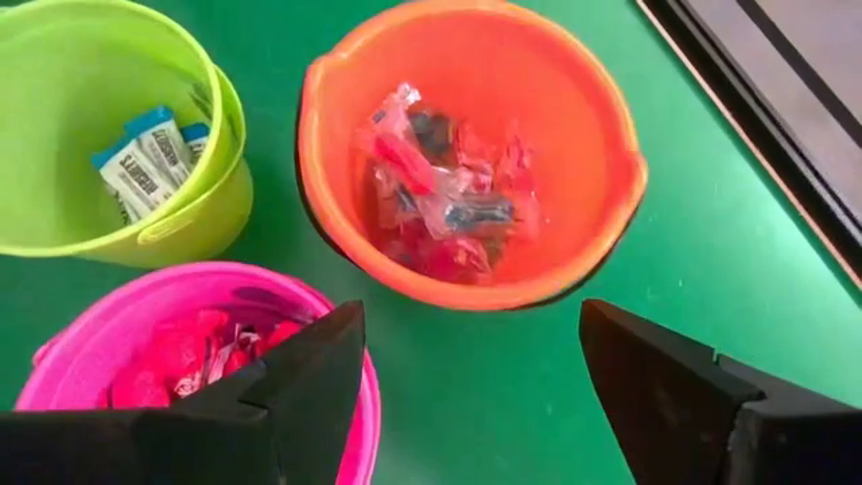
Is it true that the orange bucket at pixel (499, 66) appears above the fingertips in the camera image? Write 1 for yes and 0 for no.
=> 1.
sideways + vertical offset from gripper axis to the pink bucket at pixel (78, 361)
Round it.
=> The gripper should go 17 cm to the left and 6 cm down.
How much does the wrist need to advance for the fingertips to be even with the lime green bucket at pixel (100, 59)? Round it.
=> 19 cm from the fingertips.
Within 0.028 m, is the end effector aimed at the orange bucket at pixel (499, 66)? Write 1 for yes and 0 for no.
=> 0
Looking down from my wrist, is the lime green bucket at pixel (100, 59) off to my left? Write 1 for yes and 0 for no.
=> 1
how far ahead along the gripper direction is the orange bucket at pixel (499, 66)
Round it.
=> I'd say 19 cm.
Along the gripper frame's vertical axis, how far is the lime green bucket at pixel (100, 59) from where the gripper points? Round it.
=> Move 7 cm up.
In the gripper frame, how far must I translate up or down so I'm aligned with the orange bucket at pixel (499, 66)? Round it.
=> It's 6 cm up in the gripper's frame.
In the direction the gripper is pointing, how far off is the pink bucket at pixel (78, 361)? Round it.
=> About 7 cm, forward only.
